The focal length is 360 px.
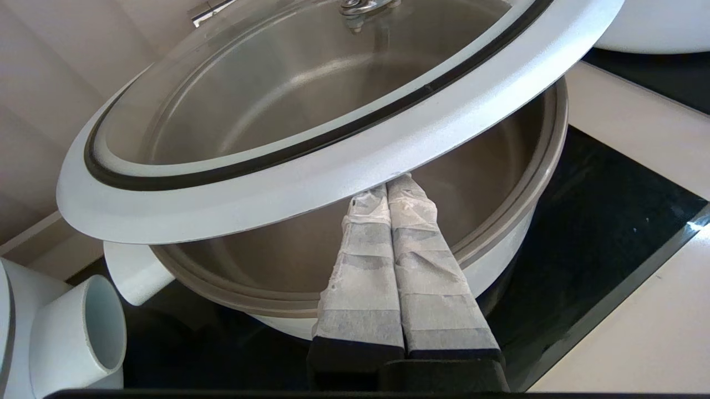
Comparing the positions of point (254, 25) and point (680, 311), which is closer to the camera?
point (680, 311)

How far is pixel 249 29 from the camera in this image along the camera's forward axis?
36.2 cm

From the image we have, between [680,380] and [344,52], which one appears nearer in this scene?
[680,380]

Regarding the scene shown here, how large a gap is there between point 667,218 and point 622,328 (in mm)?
103

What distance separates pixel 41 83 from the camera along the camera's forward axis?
1.208 feet

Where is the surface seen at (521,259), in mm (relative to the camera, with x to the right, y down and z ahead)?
(134, 44, 290)

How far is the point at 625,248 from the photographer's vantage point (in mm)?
277

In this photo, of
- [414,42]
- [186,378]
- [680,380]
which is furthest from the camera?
[414,42]

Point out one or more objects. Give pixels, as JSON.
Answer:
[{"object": "lid", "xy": [311, 165]}]

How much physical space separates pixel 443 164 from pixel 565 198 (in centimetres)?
10.8

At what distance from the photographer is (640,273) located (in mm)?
265

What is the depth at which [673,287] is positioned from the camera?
0.26m

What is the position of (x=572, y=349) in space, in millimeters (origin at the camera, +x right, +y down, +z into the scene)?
(151, 101, 249)

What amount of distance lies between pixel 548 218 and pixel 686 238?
9.5cm

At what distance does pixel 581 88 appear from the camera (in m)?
0.37

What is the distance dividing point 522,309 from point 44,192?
20.95 inches

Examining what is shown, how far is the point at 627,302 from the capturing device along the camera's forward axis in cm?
25.7

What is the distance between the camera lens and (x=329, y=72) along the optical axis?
1.309ft
